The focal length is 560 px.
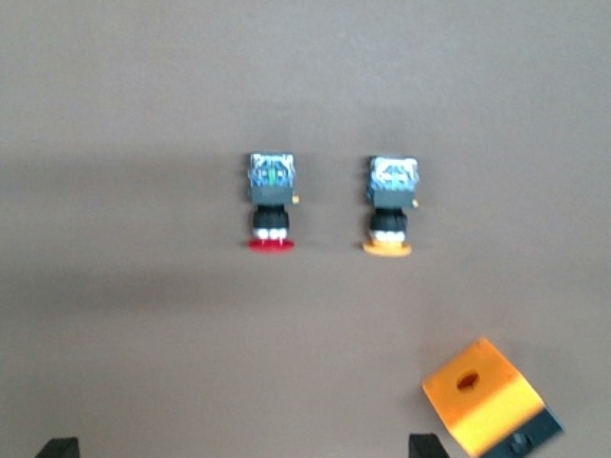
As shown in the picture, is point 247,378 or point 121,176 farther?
point 247,378

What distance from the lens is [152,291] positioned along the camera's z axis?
0.464 m

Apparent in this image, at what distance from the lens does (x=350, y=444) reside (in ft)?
1.682

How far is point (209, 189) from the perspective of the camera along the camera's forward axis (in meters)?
0.450

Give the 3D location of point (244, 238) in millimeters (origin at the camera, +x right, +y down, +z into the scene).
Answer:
(-51, 8, 461)

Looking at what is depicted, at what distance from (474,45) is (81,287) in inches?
14.68

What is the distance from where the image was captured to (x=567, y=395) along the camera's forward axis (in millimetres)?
520

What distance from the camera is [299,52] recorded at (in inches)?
17.02

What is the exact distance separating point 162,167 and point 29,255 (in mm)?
133

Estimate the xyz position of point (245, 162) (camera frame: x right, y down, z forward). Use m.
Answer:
(-0.048, -0.054, 0.448)

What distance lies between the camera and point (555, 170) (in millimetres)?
471

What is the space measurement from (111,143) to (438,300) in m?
0.303

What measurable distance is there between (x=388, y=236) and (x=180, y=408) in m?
0.239

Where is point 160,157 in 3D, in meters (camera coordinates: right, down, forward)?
(-0.115, -0.057, 0.441)

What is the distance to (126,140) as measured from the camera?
1.427 ft

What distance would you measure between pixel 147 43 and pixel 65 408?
319 mm

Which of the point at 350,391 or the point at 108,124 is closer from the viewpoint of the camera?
the point at 108,124

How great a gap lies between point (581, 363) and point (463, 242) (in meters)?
0.166

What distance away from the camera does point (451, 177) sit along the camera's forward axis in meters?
0.464

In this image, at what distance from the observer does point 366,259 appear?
47.4 cm

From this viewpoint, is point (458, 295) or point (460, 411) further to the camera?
point (458, 295)
